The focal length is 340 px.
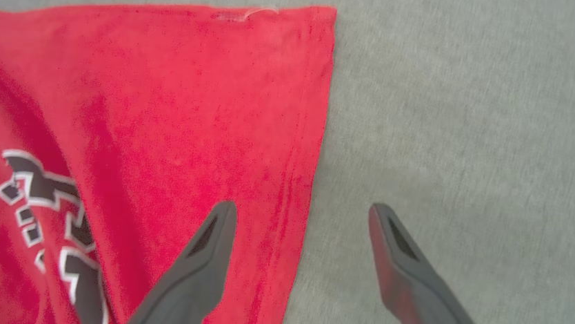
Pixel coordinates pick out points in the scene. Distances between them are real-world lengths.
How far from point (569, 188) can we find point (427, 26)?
136 mm

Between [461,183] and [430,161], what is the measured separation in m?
0.023

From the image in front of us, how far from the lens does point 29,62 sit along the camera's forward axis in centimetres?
20.2

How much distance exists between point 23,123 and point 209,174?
10.9 cm

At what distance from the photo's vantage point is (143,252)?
196 mm

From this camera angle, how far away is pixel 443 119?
0.690ft

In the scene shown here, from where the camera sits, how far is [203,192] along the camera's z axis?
20.5 centimetres

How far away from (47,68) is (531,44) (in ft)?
1.020

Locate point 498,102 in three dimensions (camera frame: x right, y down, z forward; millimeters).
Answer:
(136, -38, 212)

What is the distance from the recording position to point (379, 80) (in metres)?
0.216

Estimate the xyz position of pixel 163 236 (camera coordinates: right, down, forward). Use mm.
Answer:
(-72, 43, 198)

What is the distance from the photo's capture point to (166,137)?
0.691 feet

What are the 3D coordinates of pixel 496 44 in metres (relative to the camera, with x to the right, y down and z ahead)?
(0.140, -0.079, 0.220)

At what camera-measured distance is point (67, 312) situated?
0.596 feet

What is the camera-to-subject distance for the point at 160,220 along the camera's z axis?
20.1cm

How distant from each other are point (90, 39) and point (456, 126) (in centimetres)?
23.9

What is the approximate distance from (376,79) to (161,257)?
0.553 ft

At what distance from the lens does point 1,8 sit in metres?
0.240
